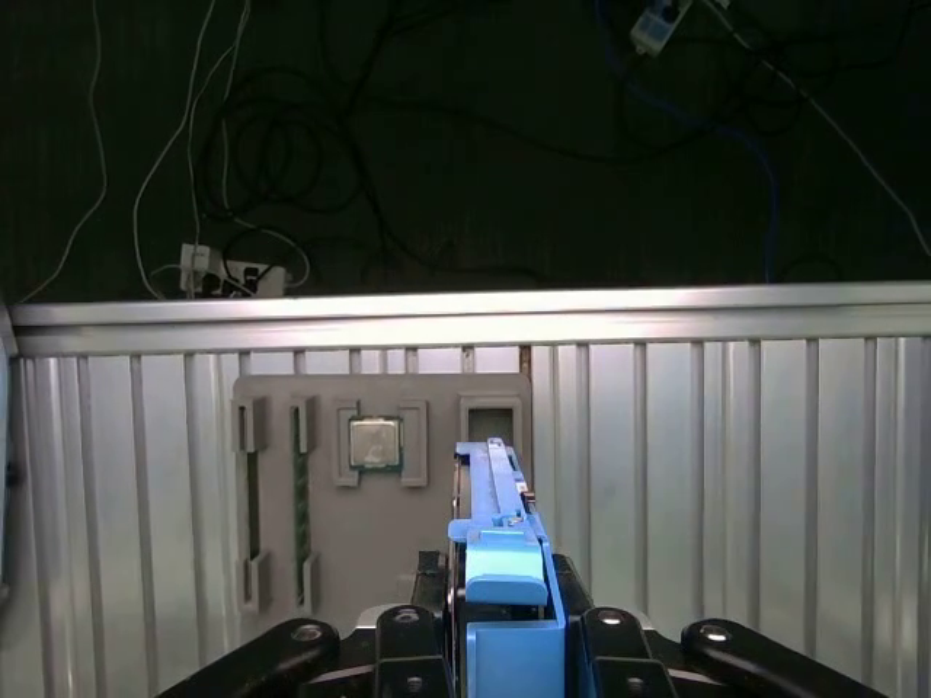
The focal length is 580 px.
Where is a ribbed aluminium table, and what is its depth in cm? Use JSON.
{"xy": [700, 480], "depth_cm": 40.3}
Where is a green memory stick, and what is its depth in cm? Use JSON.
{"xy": [303, 502], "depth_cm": 39.6}
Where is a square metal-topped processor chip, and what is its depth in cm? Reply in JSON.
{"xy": [376, 441], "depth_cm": 38.8}
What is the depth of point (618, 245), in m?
1.230
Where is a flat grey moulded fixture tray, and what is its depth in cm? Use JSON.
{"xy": [378, 538], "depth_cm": 40.2}
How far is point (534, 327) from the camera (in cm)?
40.2
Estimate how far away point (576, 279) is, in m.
1.233
